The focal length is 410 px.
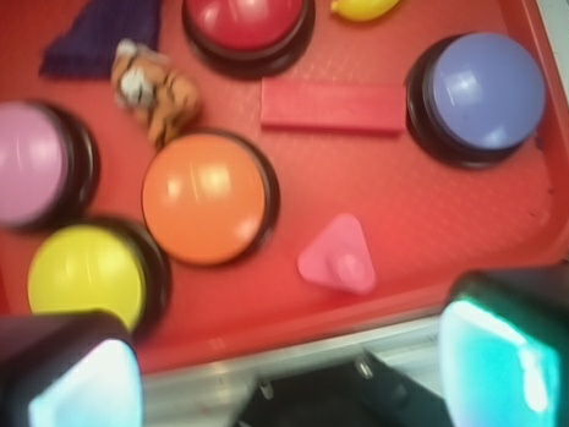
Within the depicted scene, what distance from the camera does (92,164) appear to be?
264 mm

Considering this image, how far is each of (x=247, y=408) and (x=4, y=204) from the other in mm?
196

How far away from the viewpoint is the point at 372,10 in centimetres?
25.1

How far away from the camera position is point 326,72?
0.264 meters

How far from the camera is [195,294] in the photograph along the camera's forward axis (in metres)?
0.267

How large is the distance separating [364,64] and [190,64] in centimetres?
11.7

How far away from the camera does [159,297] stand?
0.260 metres

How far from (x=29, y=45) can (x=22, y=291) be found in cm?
17.2

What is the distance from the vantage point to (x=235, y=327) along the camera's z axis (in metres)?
0.265

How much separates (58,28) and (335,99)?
7.95 inches

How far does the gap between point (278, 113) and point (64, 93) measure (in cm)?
15.1

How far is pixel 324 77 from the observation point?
0.867ft

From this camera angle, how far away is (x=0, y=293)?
0.889ft

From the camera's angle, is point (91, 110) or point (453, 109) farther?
point (91, 110)

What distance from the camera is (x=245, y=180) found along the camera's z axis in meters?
0.236

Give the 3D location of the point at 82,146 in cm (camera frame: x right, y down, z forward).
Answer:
(-13.0, -4.3, 25.7)

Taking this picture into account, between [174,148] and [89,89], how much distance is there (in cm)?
8.9

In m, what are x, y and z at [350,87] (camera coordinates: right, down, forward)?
(0.042, -0.080, 0.252)

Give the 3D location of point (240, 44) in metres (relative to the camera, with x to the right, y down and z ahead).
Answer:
(-0.027, -0.103, 0.241)
